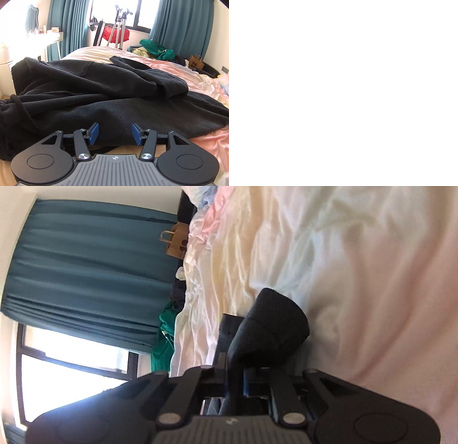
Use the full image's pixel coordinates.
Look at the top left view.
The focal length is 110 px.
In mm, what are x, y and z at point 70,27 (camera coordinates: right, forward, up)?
(-814, 1474, 1297)

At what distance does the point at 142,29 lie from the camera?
1.581 m

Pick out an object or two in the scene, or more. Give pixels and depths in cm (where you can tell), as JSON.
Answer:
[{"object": "bed", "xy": [179, 67], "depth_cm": 71.3}, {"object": "green garment", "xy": [156, 50], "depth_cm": 147.4}, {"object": "drawstring", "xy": [21, 105]}]

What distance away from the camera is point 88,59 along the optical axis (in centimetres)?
52.6

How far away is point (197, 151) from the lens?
5.2cm

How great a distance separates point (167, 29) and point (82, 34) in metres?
1.498

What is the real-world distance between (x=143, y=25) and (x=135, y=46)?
0.561 meters

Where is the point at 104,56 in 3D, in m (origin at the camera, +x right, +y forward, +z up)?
(-0.065, 0.588, 0.246)

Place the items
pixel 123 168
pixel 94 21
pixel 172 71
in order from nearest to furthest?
pixel 123 168
pixel 172 71
pixel 94 21

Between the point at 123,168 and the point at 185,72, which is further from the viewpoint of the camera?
the point at 185,72

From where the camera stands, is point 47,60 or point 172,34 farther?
point 47,60

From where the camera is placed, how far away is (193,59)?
4.745 ft

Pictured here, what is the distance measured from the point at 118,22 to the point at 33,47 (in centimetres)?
111.3

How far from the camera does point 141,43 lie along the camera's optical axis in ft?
4.961

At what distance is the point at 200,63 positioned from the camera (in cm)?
137.0

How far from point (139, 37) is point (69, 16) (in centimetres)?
135.0

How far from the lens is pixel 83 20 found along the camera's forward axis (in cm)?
139.1

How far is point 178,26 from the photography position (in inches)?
52.07
